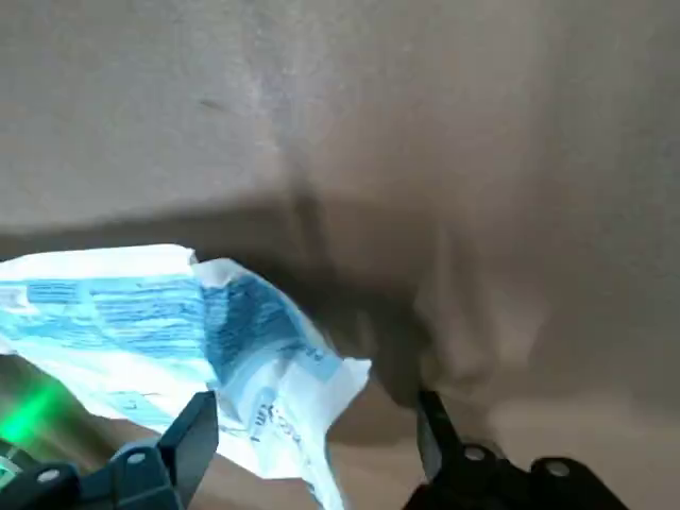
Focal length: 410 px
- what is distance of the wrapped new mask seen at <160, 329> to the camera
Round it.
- 5 inches
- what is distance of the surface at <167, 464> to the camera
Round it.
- 4 inches
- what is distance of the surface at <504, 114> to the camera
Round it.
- 3 inches
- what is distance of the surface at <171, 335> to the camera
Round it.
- 5 inches
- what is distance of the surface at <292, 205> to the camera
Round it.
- 4 inches
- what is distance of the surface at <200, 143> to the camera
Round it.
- 4 inches
